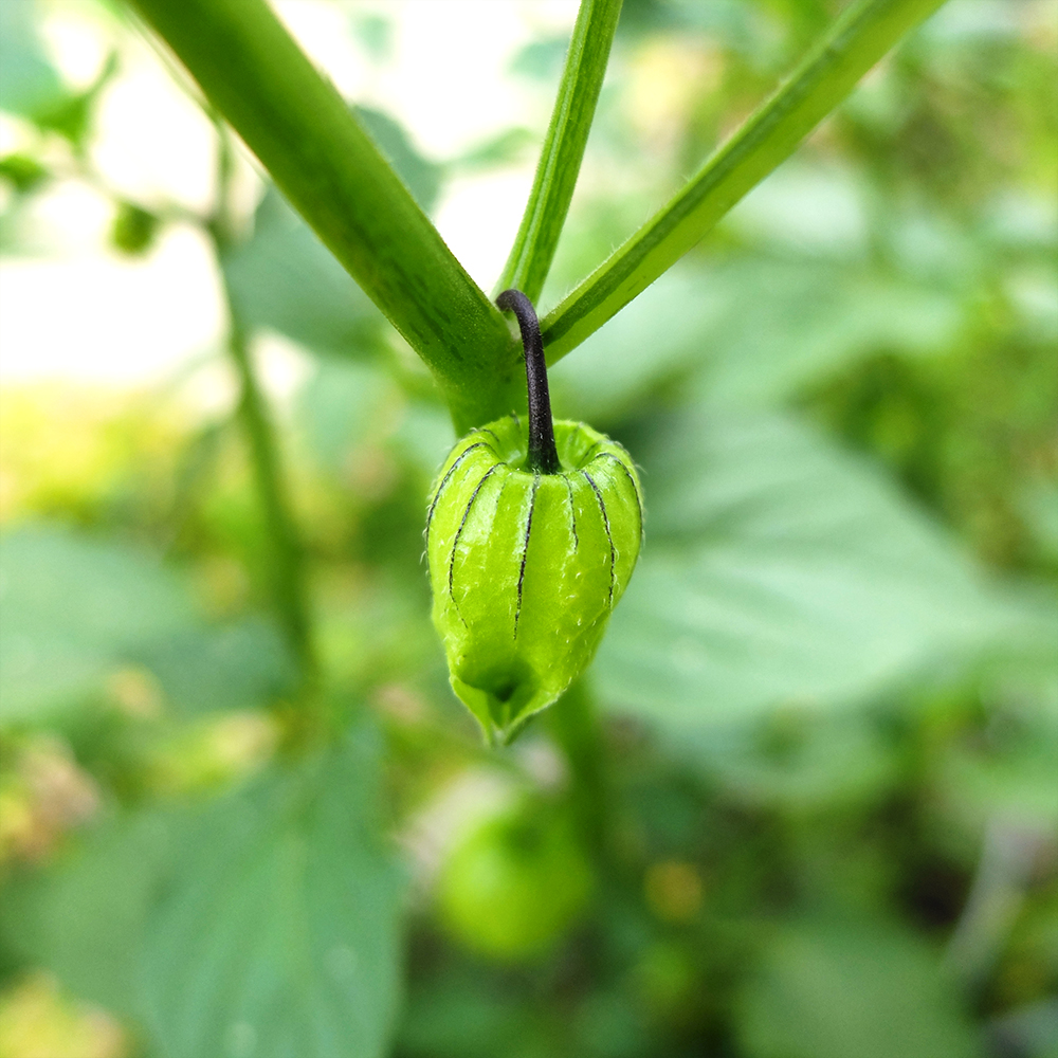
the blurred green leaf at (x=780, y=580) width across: 5.1 centimetres.
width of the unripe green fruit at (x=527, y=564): 1.4 centimetres.
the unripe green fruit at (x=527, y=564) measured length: 2.2 centimetres.
